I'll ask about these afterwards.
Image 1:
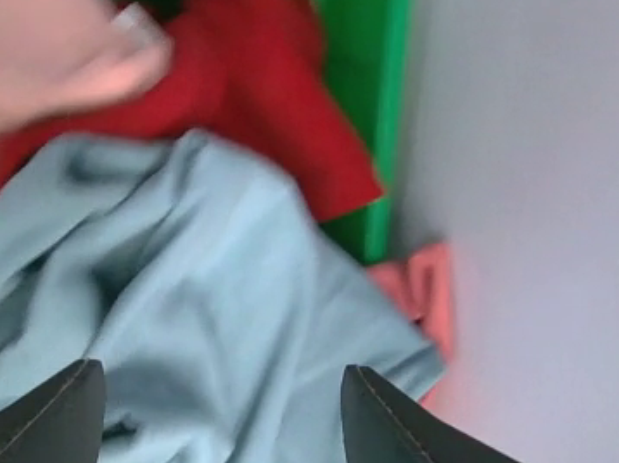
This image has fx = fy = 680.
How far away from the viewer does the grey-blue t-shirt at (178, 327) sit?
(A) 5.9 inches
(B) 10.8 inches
(B)

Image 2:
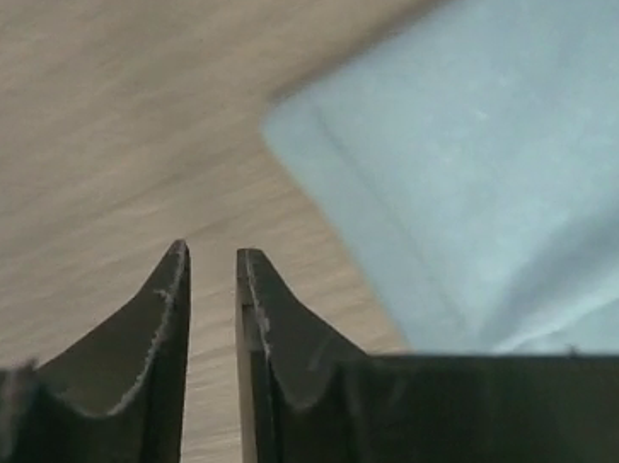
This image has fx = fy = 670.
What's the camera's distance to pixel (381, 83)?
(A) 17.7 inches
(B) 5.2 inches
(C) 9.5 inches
(C)

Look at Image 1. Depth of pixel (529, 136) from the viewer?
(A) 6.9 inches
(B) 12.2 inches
(B)

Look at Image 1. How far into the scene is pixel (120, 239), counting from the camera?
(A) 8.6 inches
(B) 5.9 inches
(A)

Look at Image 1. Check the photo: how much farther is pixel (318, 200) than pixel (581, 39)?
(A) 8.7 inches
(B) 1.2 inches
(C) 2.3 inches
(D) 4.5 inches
(C)

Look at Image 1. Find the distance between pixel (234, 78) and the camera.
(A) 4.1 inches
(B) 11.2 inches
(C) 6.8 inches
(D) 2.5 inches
(B)

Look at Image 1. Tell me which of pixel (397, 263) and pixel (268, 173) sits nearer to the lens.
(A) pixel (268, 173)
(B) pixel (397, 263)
(A)

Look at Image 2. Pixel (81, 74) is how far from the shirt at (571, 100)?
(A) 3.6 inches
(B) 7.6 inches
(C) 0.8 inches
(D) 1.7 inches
(B)

